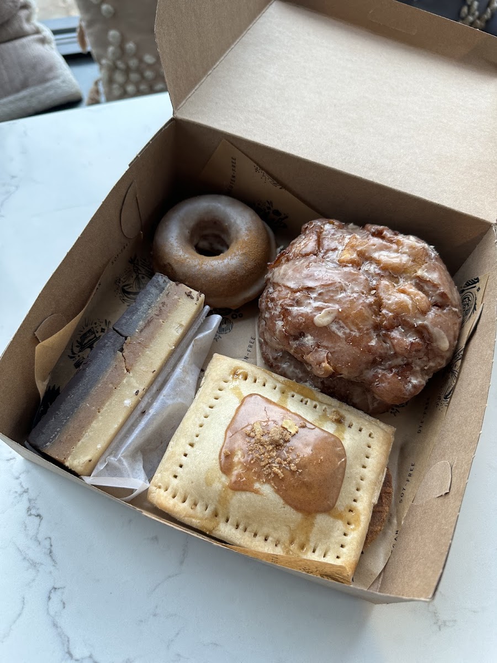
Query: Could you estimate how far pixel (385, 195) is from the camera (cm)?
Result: Maybe 44.2 cm.
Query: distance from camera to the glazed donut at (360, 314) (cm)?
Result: 40.4 cm from the camera.
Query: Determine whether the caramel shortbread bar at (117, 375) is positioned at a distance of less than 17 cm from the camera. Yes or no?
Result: No.
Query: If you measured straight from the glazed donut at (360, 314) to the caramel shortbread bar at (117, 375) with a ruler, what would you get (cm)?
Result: About 14.2 cm apart.
